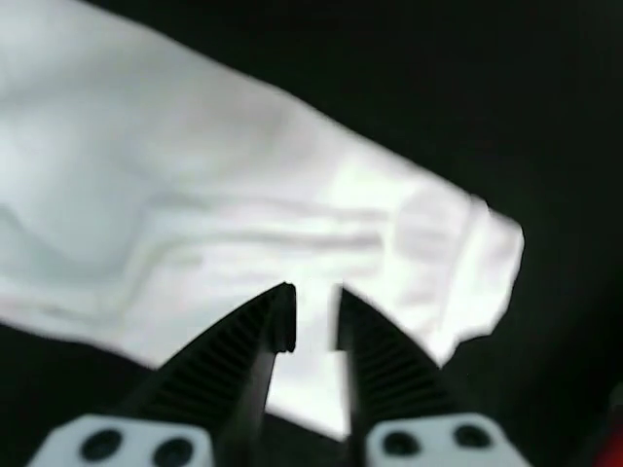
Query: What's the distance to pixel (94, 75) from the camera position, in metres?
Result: 0.212 m
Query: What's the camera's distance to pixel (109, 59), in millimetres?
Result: 214 mm
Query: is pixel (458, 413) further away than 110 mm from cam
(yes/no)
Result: no
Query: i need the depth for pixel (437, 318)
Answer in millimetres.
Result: 223 mm
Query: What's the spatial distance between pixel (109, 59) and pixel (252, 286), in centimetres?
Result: 12.9 cm
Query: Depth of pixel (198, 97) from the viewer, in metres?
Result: 0.217 m
